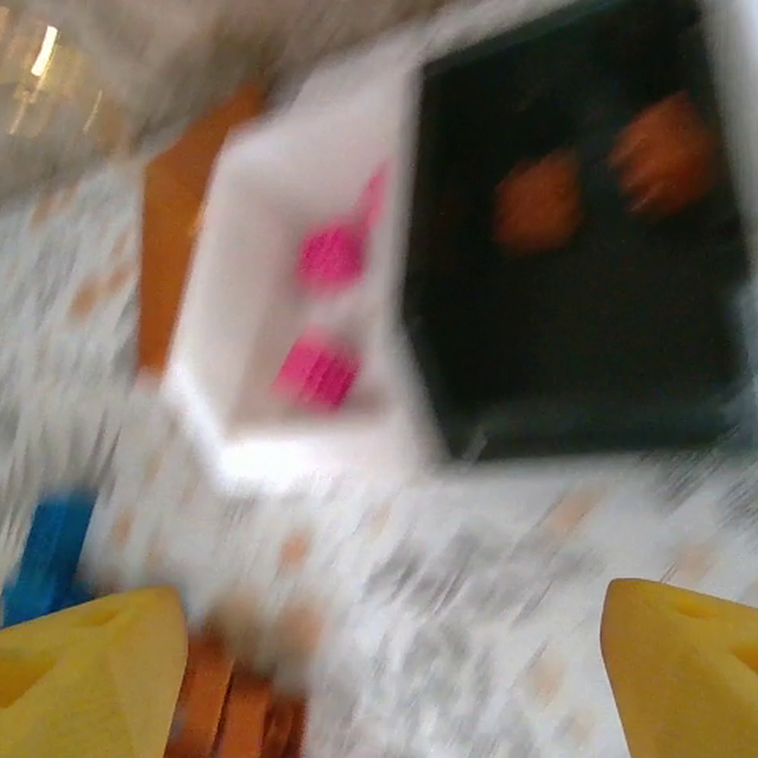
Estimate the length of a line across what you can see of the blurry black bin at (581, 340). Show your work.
True size: about 11.2 cm
Edges: (409, 238), (742, 217)
Size in the image = sqrt((742 - 409)^2 + (238 - 217)^2) = 334 px
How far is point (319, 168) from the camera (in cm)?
33.5
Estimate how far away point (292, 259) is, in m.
0.365
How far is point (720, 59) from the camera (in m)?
0.199
